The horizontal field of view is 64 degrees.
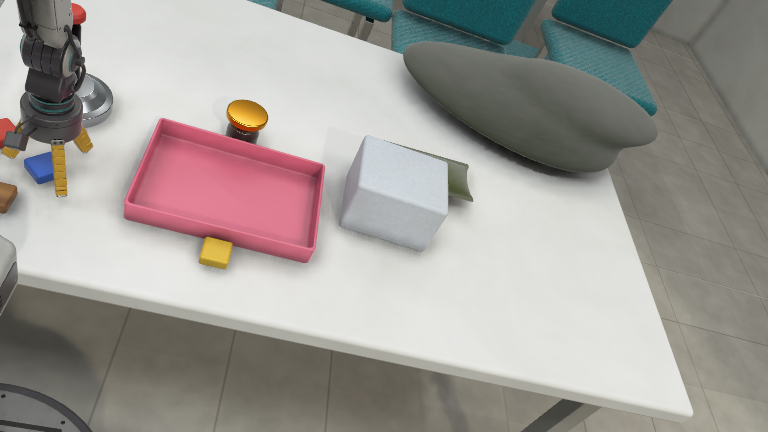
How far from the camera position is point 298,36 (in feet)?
5.415

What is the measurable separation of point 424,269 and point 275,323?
1.141 ft

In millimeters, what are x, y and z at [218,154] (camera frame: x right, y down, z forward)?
(-338, -126, 1253)

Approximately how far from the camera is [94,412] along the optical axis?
5.034ft

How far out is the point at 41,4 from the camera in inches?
31.16

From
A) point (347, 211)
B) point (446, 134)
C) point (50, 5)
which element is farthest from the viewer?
point (446, 134)

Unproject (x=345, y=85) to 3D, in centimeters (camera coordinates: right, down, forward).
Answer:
(-9.9, -33.7, 158.2)

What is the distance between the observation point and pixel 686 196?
3336 millimetres

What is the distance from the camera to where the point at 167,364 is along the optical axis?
168.2 centimetres

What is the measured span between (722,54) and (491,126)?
3.854 m

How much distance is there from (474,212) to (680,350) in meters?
1.553

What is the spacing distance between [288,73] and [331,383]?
2.978 feet

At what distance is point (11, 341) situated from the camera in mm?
1573

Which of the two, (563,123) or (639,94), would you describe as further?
(639,94)

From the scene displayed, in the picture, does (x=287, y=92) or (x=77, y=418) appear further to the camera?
(x=287, y=92)

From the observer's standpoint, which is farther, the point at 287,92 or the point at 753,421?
the point at 753,421

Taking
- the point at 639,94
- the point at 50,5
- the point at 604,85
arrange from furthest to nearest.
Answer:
the point at 639,94
the point at 604,85
the point at 50,5

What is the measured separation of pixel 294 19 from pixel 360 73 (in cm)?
25.2

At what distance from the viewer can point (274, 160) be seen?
127.7 cm

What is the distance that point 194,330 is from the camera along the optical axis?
1776 millimetres

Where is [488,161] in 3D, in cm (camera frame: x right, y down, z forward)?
(27.1, -14.2, 159.3)

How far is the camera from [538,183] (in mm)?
1611

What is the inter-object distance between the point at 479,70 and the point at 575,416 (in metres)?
0.935
